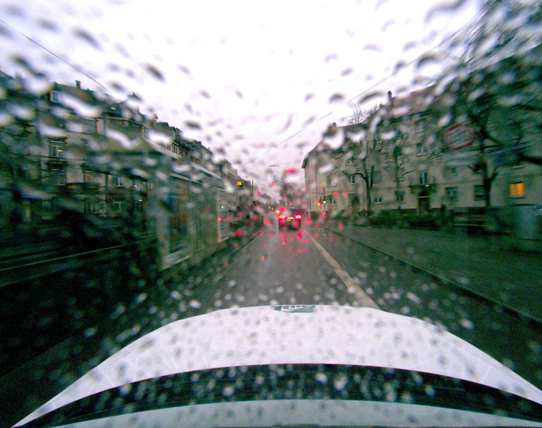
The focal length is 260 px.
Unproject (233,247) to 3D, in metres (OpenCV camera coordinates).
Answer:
(-1.44, 1.29, 10.32)

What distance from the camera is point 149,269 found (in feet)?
15.4

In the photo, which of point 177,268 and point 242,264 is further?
point 242,264

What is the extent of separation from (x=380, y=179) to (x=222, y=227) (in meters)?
31.9

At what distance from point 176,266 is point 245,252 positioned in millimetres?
4087

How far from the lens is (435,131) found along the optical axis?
5.43 m

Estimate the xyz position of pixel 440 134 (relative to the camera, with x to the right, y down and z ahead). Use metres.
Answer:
(3.80, -1.75, 5.41)

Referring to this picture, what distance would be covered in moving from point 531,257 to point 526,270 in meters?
1.65

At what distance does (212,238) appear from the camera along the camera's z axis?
27.3 feet

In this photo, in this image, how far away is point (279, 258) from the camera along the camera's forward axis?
8.02 m

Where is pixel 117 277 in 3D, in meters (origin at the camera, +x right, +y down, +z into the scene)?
(-2.15, 0.89, 3.85)

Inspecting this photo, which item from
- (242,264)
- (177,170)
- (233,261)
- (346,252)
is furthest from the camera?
(346,252)

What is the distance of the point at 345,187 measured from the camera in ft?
126

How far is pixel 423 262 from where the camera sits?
244 inches

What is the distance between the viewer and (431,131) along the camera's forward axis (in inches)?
216

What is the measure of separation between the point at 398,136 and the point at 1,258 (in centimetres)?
1353

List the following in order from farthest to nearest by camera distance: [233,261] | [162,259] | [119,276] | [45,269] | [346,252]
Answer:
[346,252] > [233,261] > [162,259] > [119,276] > [45,269]

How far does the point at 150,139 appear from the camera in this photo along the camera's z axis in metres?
5.04

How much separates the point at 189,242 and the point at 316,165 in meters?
36.1

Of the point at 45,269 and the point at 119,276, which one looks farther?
the point at 119,276

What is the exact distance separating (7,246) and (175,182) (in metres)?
11.6

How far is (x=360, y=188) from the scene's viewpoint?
3706cm

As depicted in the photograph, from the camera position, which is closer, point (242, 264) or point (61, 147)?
point (242, 264)
